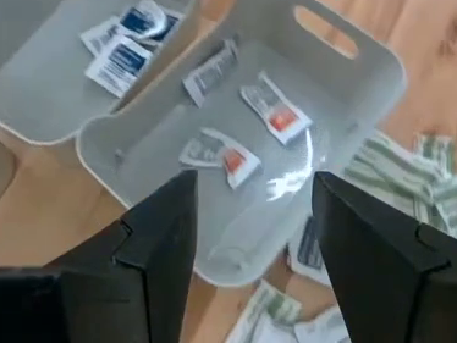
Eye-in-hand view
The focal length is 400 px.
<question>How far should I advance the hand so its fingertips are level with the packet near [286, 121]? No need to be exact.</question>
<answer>8 inches</answer>
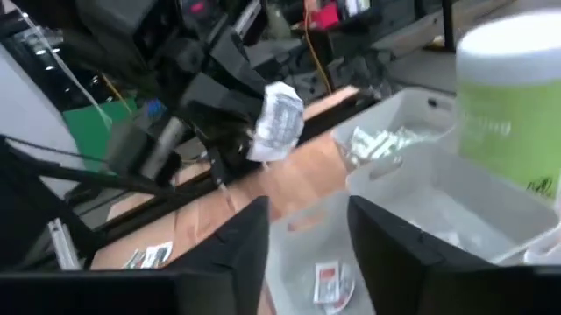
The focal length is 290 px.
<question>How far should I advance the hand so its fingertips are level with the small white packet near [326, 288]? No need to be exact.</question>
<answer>7 inches</answer>
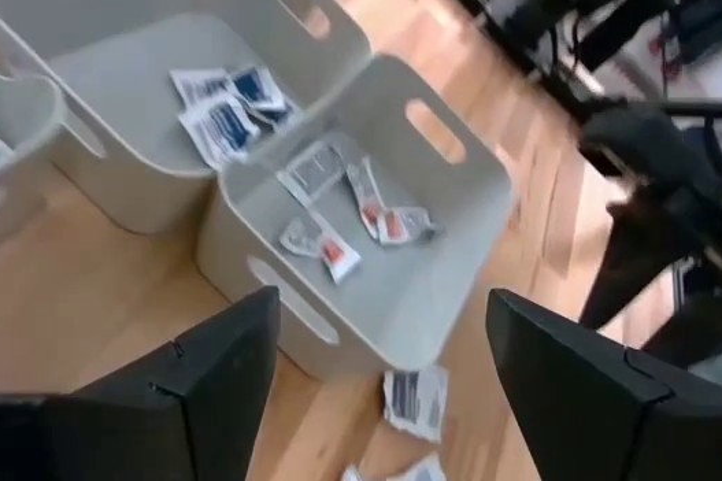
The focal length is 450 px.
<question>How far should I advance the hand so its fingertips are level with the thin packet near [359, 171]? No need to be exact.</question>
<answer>10 inches</answer>
